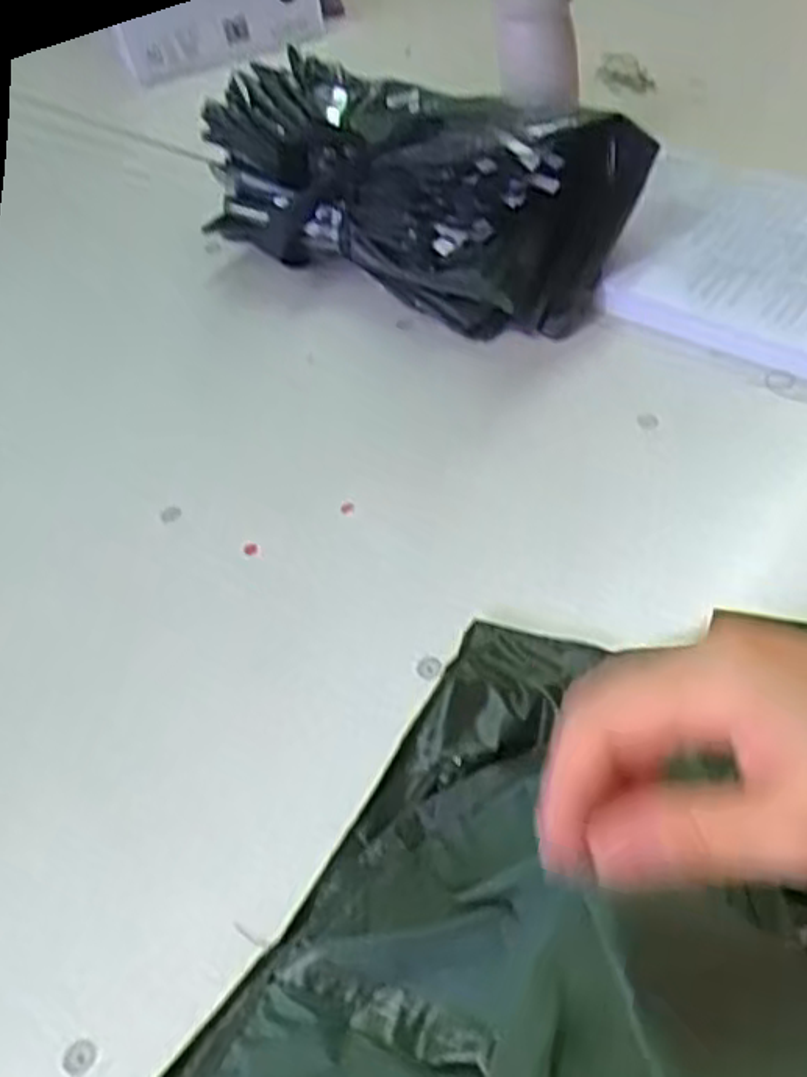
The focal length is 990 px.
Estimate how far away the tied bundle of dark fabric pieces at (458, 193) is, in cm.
78.7
